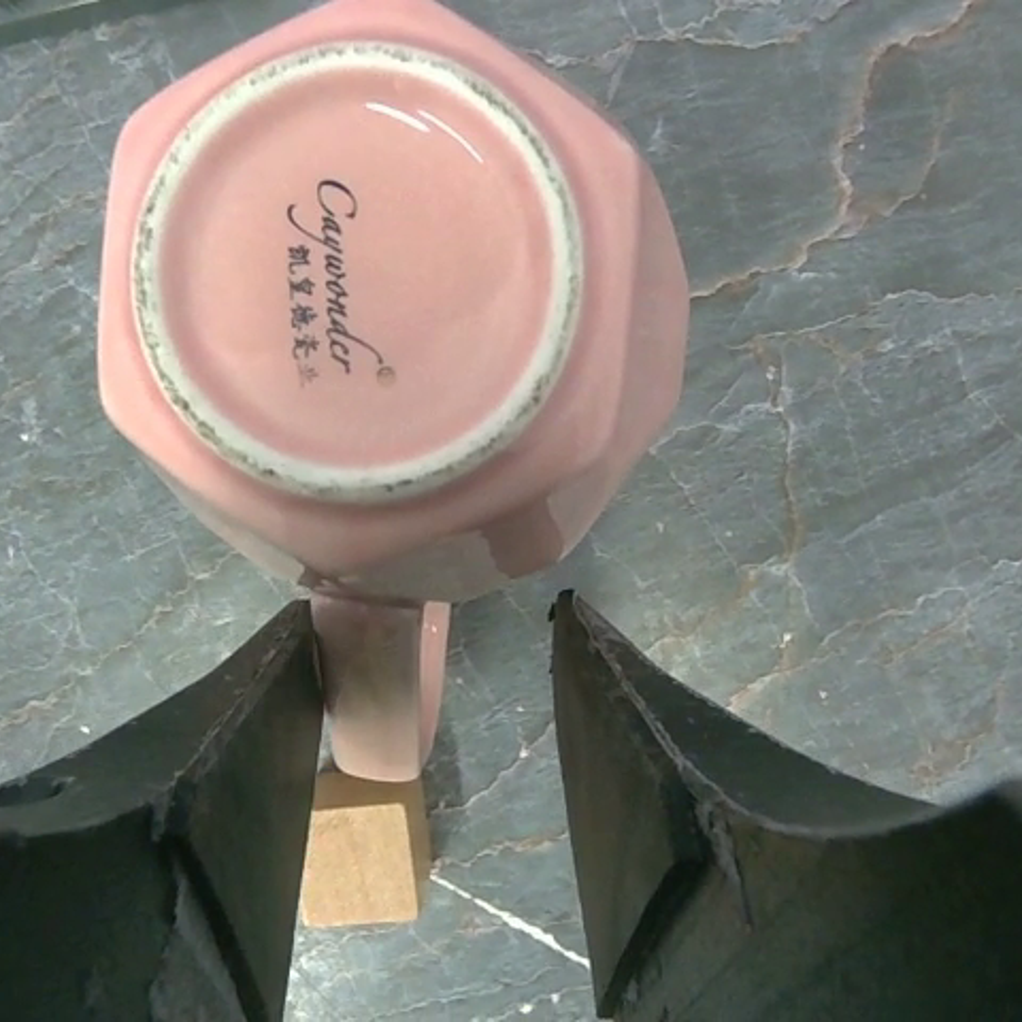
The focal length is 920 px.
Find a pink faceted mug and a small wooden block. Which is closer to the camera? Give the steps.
Pink faceted mug: at (397, 286), depth ≈ 9.2 cm
Small wooden block: at (367, 831), depth ≈ 18.7 cm
Depths: 9.2 < 18.7
Answer: pink faceted mug
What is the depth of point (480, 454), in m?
0.091
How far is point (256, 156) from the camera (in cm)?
9.3
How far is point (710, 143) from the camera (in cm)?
19.8
